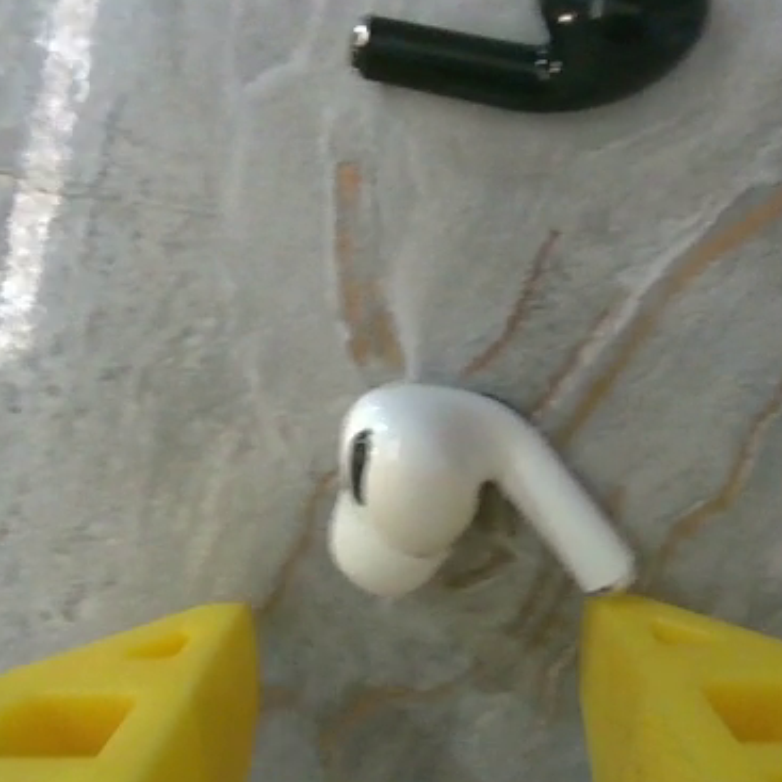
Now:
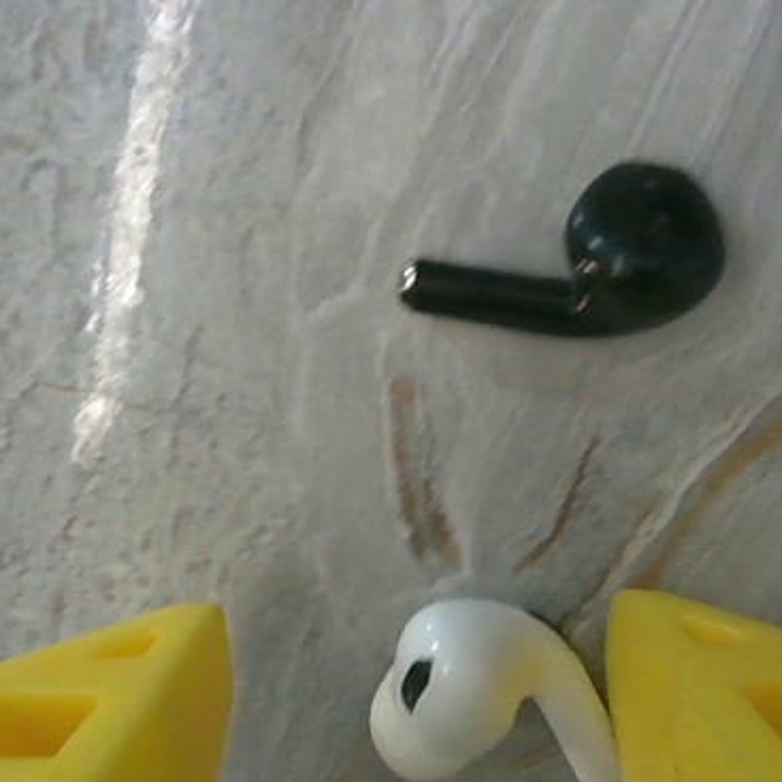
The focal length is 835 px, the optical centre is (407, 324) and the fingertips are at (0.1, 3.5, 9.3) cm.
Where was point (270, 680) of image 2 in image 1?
[193, 498]
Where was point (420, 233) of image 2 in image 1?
out of view
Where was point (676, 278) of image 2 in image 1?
[657, 28]
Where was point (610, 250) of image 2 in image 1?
out of view
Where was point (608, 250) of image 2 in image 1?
out of view
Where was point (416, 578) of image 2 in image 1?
[356, 384]
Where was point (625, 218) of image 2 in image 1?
out of view
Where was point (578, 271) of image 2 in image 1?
[551, 26]
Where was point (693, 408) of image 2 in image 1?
[660, 198]
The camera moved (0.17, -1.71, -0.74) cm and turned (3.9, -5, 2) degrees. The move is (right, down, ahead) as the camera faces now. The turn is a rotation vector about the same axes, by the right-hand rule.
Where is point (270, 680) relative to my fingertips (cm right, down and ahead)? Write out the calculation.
Match in image 1: (193, 498)
Lens distortion: small
With the camera's turn undone = (193, 498) rotated by (-3.9, 5, -2) degrees = (273, 561)
Disparity in y = 561 − 680 = -119 px
Pixels from centre = 561 − 324 = 237 px
Depth = (focal length × move down − pixels from centre × move ahead) / disparity = (835 × (-1.71) − 237 × (-0.74)) / (-119) = (-1427.85 − (-175.38)) / (-119) = -1252.47 / (-119) = 10.5 cm
Right of the camera = (x − centre x) × depth / focal length = (270 − 407) × 10.5 / 835 = -1.7 cm
Down from the camera = (y − centre y) × depth / focal length = (680 − 324) × 10.5 / 835 = 4.5 cm
From the fingertips = (right, down, depth) − fingertips = (-1.7, 4.5, 10.5) − (0.1, 3.5, 9.3) = (-1.8, 1.0, 1.2) cm
Would closing now pinch that exact spot? maybe
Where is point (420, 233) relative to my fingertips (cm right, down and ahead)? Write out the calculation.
Match in image 1: out of view, so can't triangulate
Depth by eye ≈ 9.2 cm
Right of the camera = (x − centre x) × depth / focal length = (420 − 407) × 9.2 / 835 = 0.1 cm
Down from the camera = (y − centre y) × depth / focal length = (233 − 324) × 9.2 / 835 = -1.0 cm
From the fingertips = (right, down, depth) − fingertips = (0.1, -1.0, 9.2) − (0.1, 3.5, 9.3) = (0.0, -4.5, -0.1) cm
Would closing now pinch that exact spot? no
